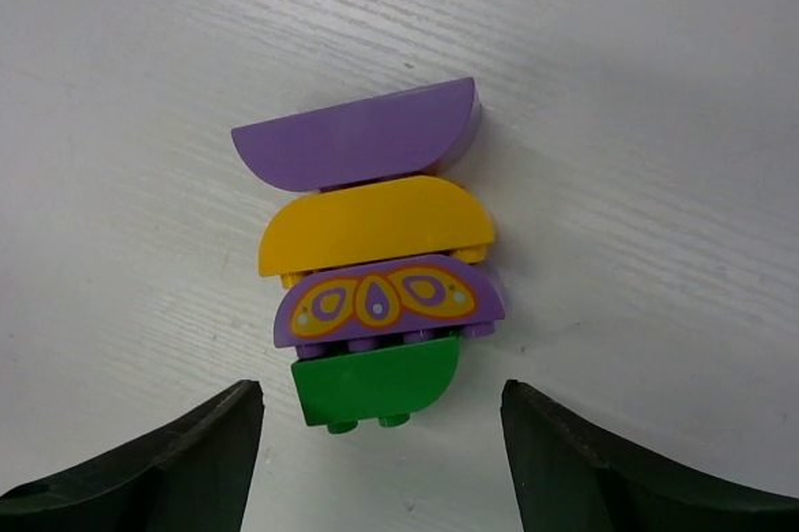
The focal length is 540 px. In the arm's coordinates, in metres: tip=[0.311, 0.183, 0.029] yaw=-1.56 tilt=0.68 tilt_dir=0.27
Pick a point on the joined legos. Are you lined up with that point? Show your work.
Joined legos: at (372, 300)
Going straight down, the gripper lands at: (379, 392)
Offset right in the picture ≈ -0.001 m
Offset up in the picture ≈ 0.027 m
Picture right, in the arm's axes = (cos(yaw), sin(yaw)) = (cos(-1.56), sin(-1.56)) = (0.011, -1.000)
Picture up, in the arm's axes = (-sin(yaw), cos(yaw)) = (1.000, 0.011)
Move = offset right × picture right + offset up × picture up = -0.001 × (0.011, -1.000) + 0.027 × (1.000, 0.011) = (0.027, 0.001) m
Goal = tip + move = (0.311, 0.183) + (0.027, 0.001) = (0.338, 0.184) m
Length of the move = √(0.027² + 0.001²) = 0.027 m
Lined up (within 0.02 m)? 0.027 ≥ 0.02, so no
